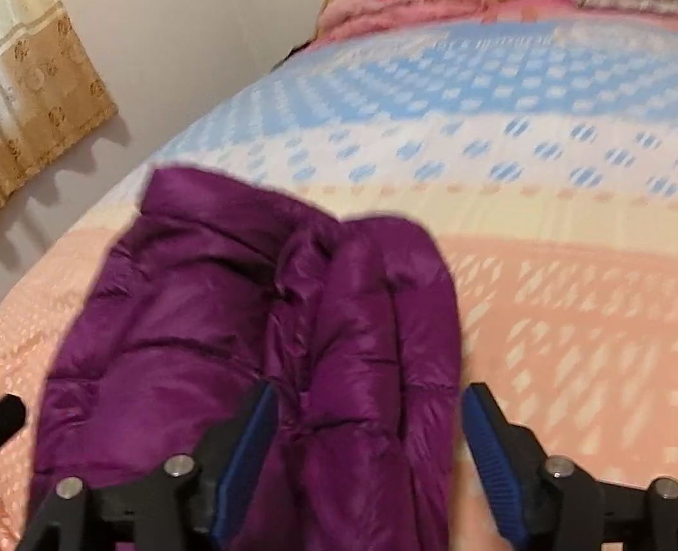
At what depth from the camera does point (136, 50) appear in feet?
4.725

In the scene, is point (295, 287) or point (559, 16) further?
point (559, 16)

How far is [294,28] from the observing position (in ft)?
5.752

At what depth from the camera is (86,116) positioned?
1298 millimetres

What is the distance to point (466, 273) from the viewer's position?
0.254 m

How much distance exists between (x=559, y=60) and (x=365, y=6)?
84.1cm

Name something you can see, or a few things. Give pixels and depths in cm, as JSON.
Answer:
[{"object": "jacket", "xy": [220, 312], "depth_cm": 17.9}]

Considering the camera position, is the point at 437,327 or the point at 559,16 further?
the point at 559,16

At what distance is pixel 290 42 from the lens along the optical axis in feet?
5.994

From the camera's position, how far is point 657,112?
33.0 cm

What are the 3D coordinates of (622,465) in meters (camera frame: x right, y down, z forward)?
(0.130, 0.088, 0.133)

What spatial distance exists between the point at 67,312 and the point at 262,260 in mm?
336

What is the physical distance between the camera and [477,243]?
27.2 cm

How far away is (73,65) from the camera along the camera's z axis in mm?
1170

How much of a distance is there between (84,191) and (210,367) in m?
1.661

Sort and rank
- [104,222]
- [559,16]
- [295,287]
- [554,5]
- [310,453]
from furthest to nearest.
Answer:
[554,5]
[559,16]
[104,222]
[295,287]
[310,453]

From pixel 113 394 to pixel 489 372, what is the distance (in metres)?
0.189

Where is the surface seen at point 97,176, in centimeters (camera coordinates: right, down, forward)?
(-104.2, -43.2, 144.5)
